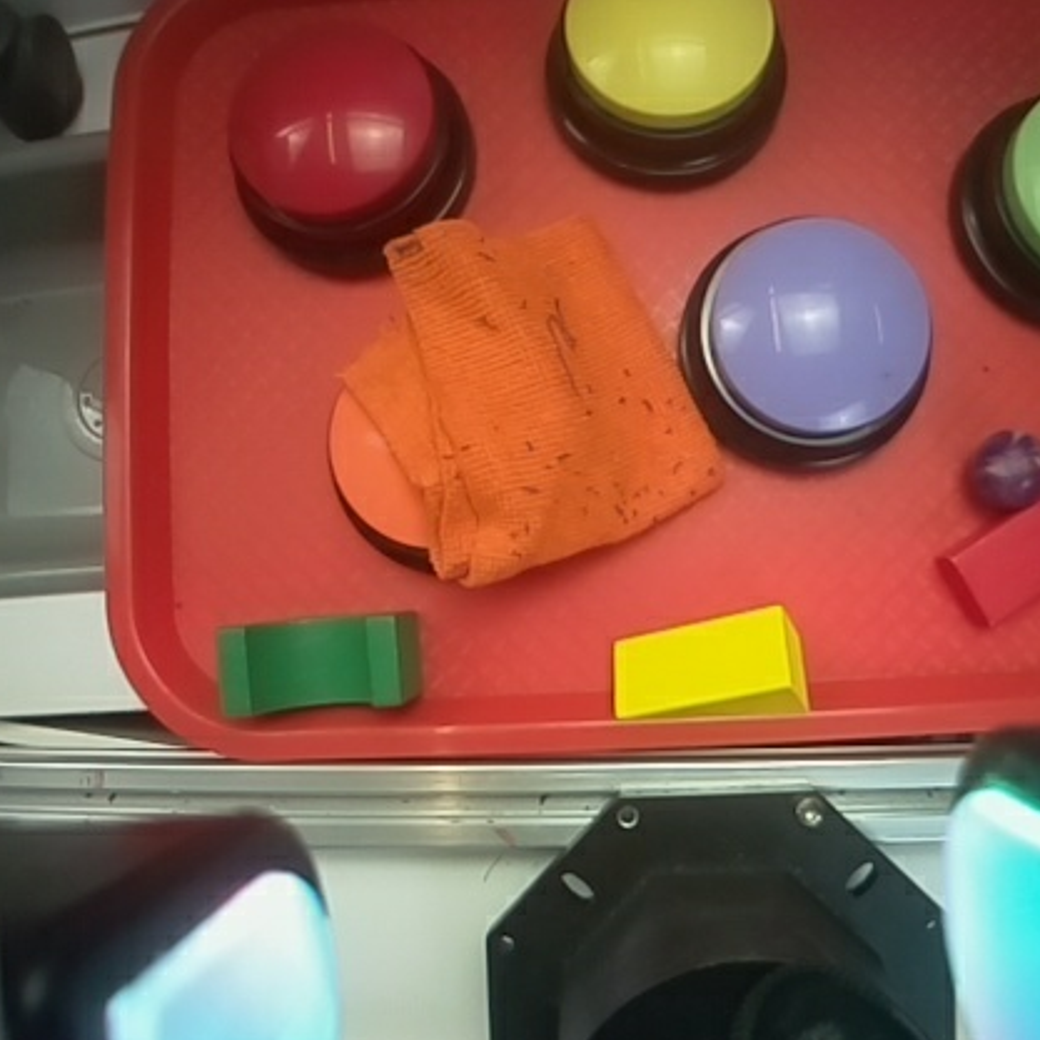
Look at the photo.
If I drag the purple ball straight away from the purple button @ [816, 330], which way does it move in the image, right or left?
Right
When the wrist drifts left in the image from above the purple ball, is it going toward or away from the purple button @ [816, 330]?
Toward
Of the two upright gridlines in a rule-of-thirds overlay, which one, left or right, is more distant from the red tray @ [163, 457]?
Right
